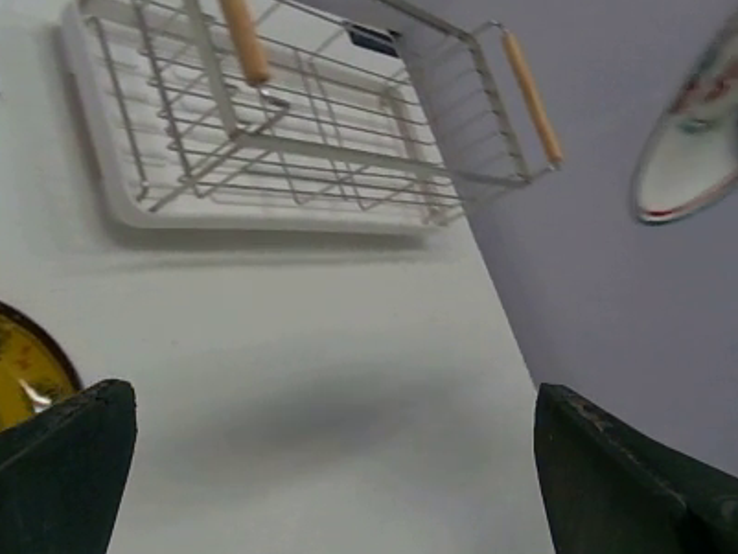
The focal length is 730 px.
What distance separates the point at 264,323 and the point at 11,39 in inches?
10.65

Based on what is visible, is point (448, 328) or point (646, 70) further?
point (646, 70)

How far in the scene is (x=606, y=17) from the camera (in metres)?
0.875

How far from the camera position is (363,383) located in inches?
25.54

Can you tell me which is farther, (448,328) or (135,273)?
(448,328)

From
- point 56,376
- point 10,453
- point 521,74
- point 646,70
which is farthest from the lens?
point 646,70

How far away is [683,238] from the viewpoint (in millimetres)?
849

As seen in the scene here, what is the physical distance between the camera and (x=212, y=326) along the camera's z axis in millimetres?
539

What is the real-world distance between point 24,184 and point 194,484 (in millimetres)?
224

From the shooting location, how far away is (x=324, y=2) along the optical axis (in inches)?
34.33

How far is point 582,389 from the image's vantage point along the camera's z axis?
3.050 ft

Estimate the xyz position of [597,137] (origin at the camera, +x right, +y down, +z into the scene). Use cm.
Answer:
(27.7, -16.9, 89.2)

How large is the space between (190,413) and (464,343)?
1.289ft

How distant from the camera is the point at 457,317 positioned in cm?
82.1

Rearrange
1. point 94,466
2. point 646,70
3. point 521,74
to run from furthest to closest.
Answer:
point 646,70, point 521,74, point 94,466

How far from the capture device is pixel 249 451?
0.519 meters

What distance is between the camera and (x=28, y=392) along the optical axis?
0.398 metres

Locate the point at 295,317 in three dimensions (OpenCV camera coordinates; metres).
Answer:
(-0.063, 0.035, 0.613)

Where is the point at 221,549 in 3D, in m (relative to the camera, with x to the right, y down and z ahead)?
(-0.098, 0.182, 0.469)

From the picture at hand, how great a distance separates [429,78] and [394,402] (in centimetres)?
51.3

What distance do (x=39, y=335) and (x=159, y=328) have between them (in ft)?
0.334

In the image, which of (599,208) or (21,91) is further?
(599,208)

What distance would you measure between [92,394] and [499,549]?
0.661 metres
